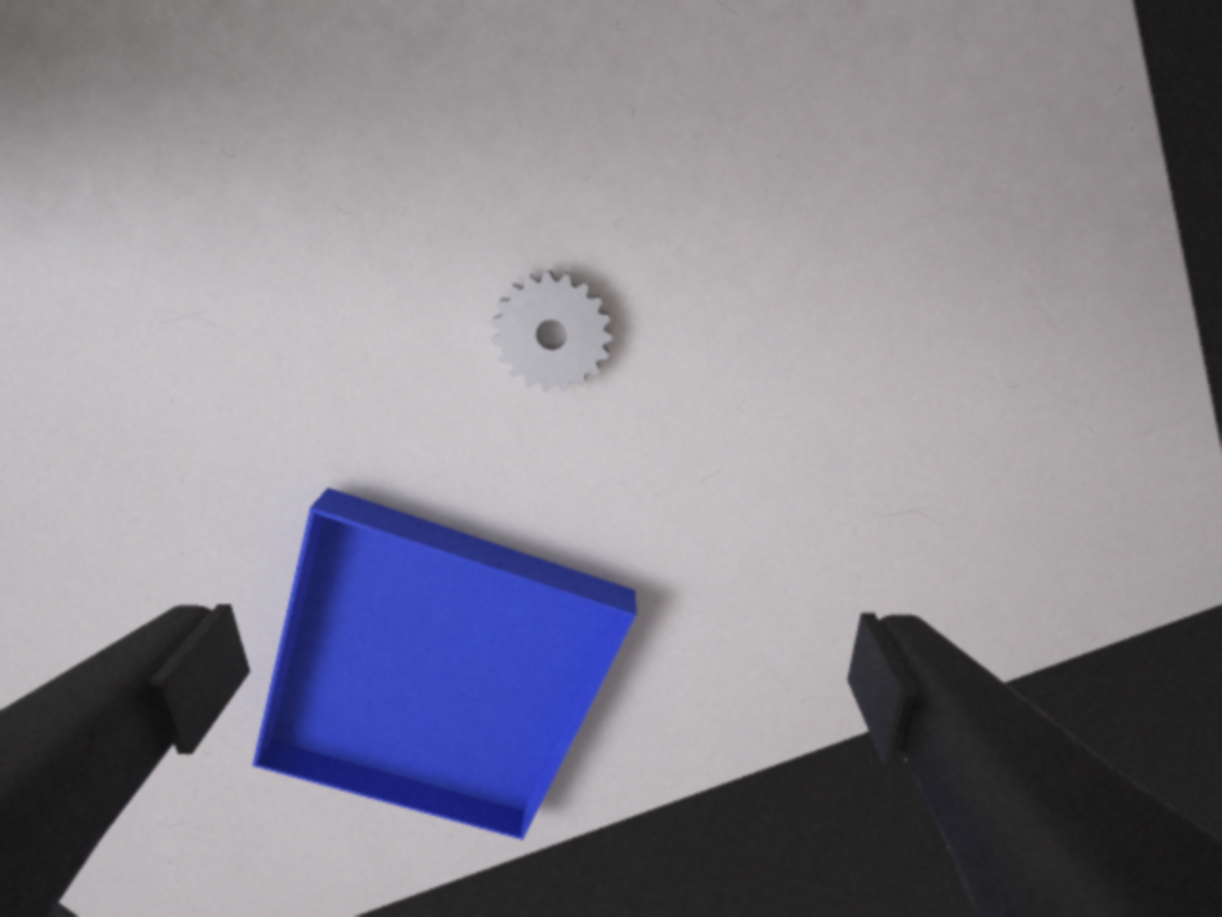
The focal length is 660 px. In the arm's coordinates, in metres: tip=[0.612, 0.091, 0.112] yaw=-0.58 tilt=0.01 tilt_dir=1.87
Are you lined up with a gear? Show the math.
Gear: pixel (564, 310)
Going straight down, the gripper lands at: (598, 319)
Error right in the image ≈ -0.014 m
Error up in the image ≈ 0.004 m
Image right, in the arm's axes = (cos(yaw), sin(yaw)) = (cos(-0.58), sin(-0.58)) = (0.836, -0.548)
Image up, in the arm's axes = (-sin(yaw), cos(yaw)) = (0.548, 0.836)
Move = error right * image right + error up * image up = -0.014 * (0.836, -0.548) + 0.004 * (0.548, 0.836) = (-0.010, 0.011) m
New position = tip + move = (0.612, 0.091) + (-0.010, 0.011) = (0.602, 0.102) m
Length of the move = sqrt((-0.010)^2 + 0.011^2) = 0.015 m
Lined up (within 0.02 m)? 0.015 < 0.02, so yes
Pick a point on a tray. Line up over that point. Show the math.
Tray: pixel (434, 665)
Going straight down, the gripper lands at: (598, 319)
Error right in the image ≈ -0.094 m
Error up in the image ≈ -0.199 m
Image right, in the arm's axes = (cos(yaw), sin(yaw)) = (cos(-0.58), sin(-0.58)) = (0.836, -0.548)
Image up, in the arm's axes = (-sin(yaw), cos(yaw)) = (0.548, 0.836)
Move = error right * image right + error up * image up = -0.094 * (0.836, -0.548) + (-0.199) * (0.548, 0.836) = (-0.188, -0.115) m
New position = tip + move = (0.612, 0.091) + (-0.188, -0.115) = (0.424, -0.024) m
Length of the move = sqrt((-0.188)^2 + (-0.115)^2) = 0.220 m
Lined up already (within 0.02 m)? 0.220 >= 0.02, so no
